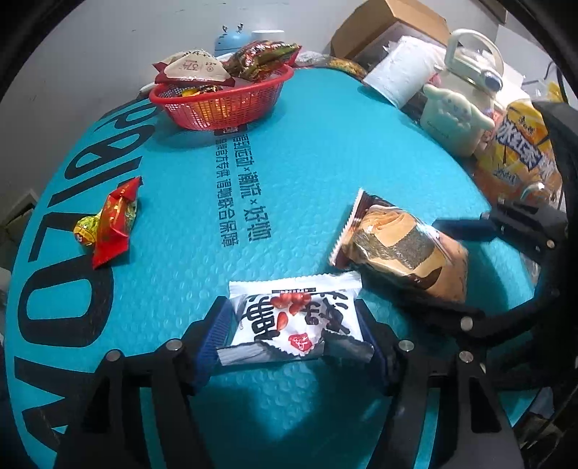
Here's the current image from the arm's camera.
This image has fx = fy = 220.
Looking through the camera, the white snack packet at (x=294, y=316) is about 10.4 cm away.
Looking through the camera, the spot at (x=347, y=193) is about 17.0 cm away.
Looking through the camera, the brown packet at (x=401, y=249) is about 11.7 cm away.
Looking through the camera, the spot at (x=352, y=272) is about 13.0 cm away.
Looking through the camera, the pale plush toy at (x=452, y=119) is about 17.9 cm away.
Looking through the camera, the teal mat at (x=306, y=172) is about 18.2 cm away.
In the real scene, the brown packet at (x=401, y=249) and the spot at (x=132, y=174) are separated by 25.3 cm, point to point.
